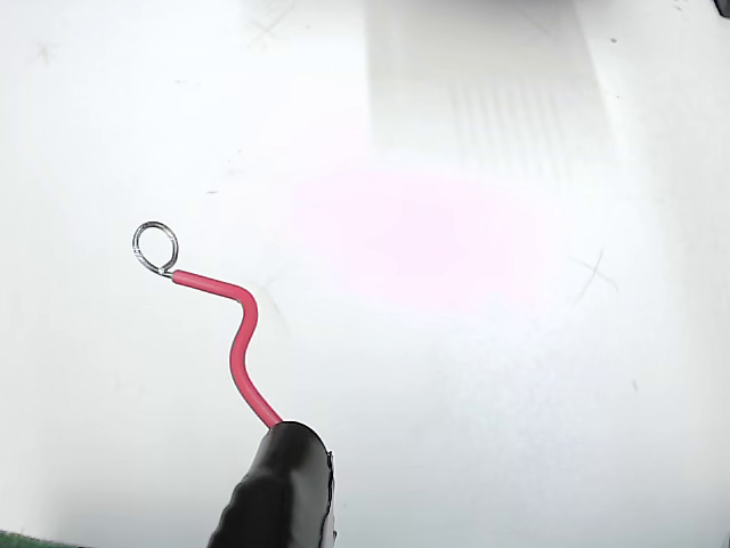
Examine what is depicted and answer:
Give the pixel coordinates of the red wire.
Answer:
(241,344)

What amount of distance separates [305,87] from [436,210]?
7.4cm

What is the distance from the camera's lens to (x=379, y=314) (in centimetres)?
25.6

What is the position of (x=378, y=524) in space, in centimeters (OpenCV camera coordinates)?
(-0.3, 7.4, 22.6)

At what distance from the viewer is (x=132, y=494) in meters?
0.230

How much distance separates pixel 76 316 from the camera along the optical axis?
0.838 ft

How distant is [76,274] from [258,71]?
107 mm

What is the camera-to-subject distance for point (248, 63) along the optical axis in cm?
30.2

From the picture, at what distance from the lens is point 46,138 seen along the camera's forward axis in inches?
11.40

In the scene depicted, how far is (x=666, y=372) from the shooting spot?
245 millimetres

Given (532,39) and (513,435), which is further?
(532,39)

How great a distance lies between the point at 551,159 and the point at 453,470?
0.120 metres

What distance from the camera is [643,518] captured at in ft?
0.737

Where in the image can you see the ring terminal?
(154, 247)

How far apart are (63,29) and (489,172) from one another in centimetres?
20.6

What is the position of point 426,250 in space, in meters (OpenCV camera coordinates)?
(0.013, -0.009, 0.265)

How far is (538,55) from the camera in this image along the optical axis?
0.993ft

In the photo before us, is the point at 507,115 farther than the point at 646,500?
Yes

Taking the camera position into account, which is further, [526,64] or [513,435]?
[526,64]
